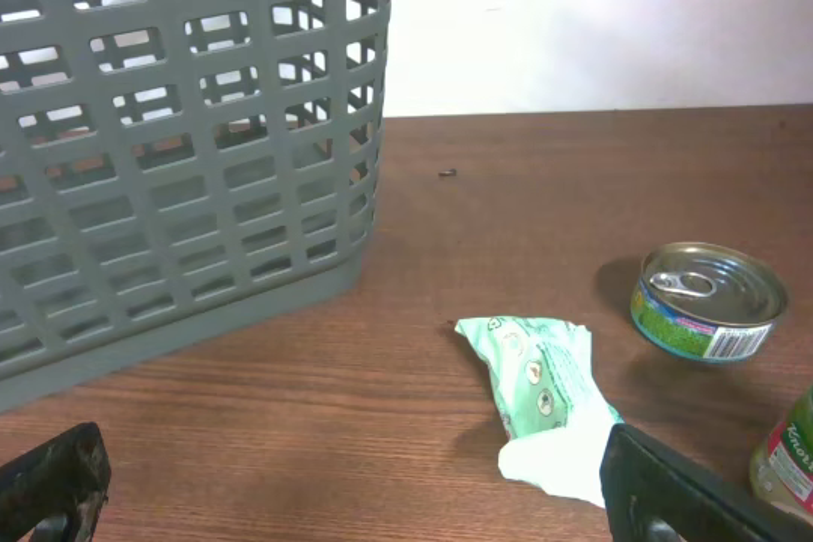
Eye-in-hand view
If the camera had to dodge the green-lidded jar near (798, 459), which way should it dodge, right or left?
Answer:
Left.
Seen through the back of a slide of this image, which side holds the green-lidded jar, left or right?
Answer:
Left.
